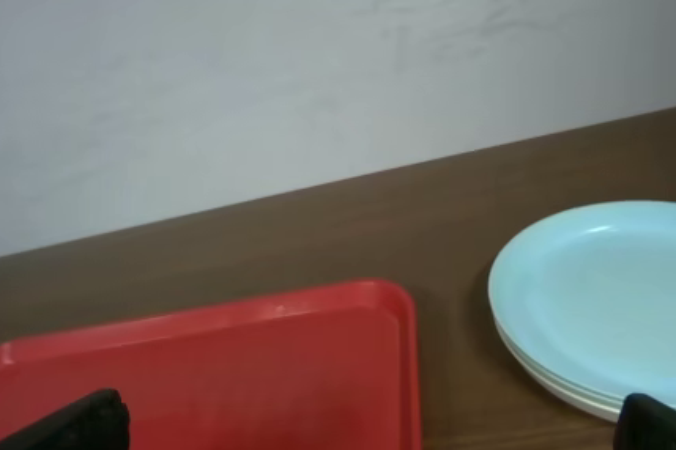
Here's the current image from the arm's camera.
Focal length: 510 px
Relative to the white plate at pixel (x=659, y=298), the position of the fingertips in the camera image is lower.
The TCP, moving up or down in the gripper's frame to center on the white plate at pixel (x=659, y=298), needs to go 10.3 cm down.
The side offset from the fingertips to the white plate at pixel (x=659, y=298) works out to 18.5 cm right.
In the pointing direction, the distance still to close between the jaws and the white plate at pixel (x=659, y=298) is 20.8 cm.
